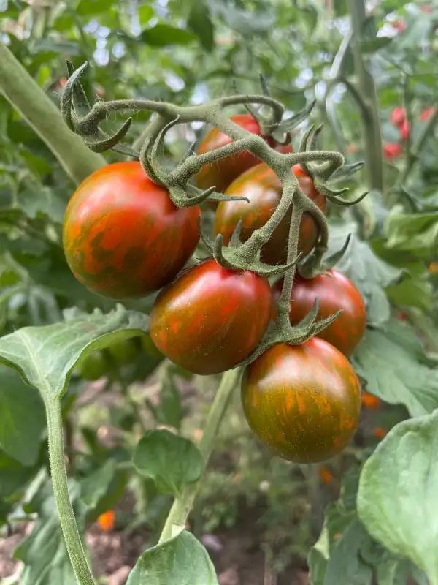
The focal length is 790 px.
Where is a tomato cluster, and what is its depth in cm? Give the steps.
Pixel: (221, 297)
Edge pixels: (98, 171), (355, 425)
Span in the image = √((355 − 98)² + (425 − 171)²) = 361 px
True span ≈ 12.0 cm
Distance = focal length × true span / span in the image = 790 × 12.0 / 361 = 26.3 cm
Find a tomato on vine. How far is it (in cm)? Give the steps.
Pixel: (127, 232)
Edge pixels: (74, 193), (178, 270)
Span in the image = √((178 − 74)² + (270 − 193)²) = 129 px
True span ≈ 4.3 cm
Distance = focal length × true span / span in the image = 790 × 4.3 / 129 = 26.3 cm
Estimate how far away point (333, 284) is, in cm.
29.0
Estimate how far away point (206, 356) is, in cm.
26.2
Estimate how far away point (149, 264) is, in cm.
26.2
